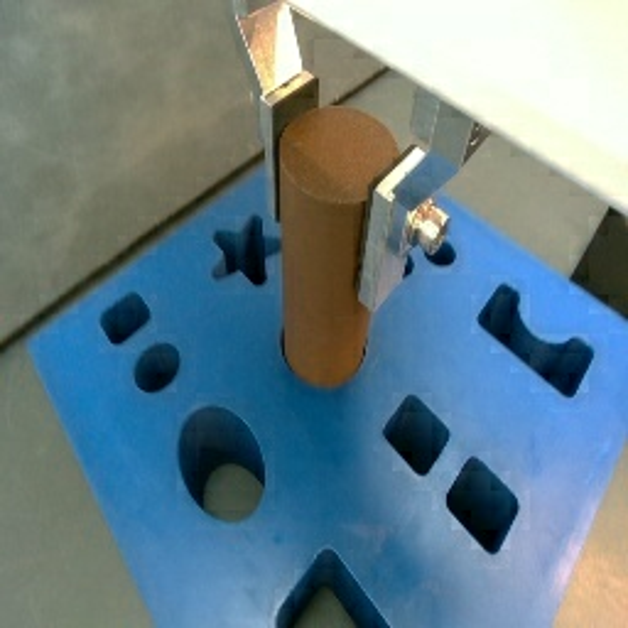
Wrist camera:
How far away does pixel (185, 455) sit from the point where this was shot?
175 mm.
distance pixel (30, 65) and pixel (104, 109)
44 mm.
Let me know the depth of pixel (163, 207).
308 mm.
